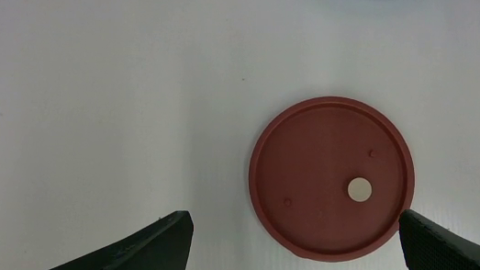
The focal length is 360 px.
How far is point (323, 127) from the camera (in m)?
0.322
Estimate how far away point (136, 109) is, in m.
0.325
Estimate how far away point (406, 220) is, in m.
0.142
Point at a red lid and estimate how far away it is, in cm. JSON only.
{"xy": [331, 140], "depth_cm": 32.1}
